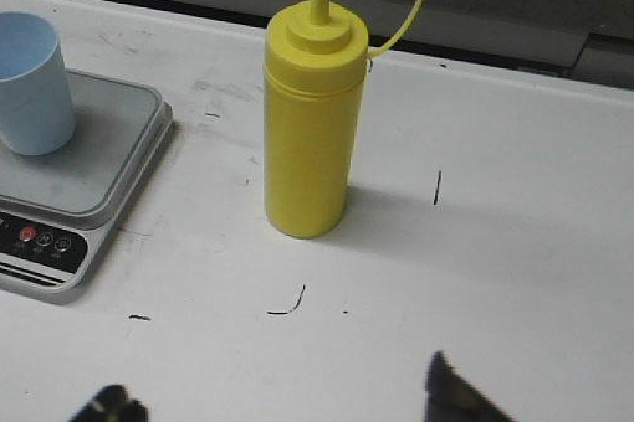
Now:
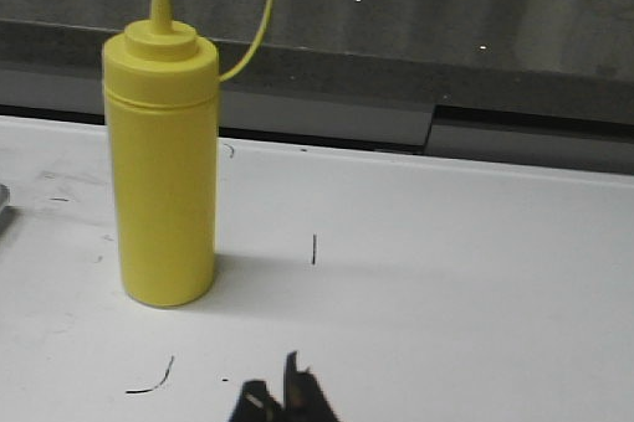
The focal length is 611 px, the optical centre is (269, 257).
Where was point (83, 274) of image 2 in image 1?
[233, 197]
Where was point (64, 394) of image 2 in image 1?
[220, 307]
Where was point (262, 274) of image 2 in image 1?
[386, 210]
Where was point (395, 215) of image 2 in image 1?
[524, 152]
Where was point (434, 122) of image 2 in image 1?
[586, 46]
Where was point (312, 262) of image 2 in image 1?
[434, 202]
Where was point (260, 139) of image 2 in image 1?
[400, 48]
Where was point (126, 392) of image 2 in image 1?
[267, 312]
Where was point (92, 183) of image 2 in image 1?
[240, 96]
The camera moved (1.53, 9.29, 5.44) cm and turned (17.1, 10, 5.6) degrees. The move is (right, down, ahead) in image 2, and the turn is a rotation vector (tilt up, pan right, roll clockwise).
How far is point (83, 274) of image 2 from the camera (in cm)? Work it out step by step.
Same point in image 1: (233, 197)
Lens distortion: small
Without the rotation = (233, 197) rotated by (-17.1, -10, -5.6) degrees = (125, 392)
Disparity in y = 392 − 274 = 118 px
Pixels from centre = 392 − 257 = 135 px
Depth = (focal length × move down − pixels from centre × move ahead) / disparity = (611 × 9.29 − 135 × 5.44) / 118 = (5676.19 − 734.4) / 118 = 4941.79 / 118 = 41.9 cm
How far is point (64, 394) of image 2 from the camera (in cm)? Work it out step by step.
Same point in image 1: (220, 307)
Lens distortion: small
Without the rotation = (220, 307) rotated by (-17.1, -10, -5.6) degrees = (117, 517)
Disparity in y = 517 − 394 = 123 px
Pixels from centre = 517 − 257 = 260 px
Depth = (focal length × move down − pixels from centre × move ahead) / disparity = (611 × 9.29 − 260 × 5.44) / 123 = (5676.19 − 1414.4) / 123 = 4261.79 / 123 = 34.6 cm
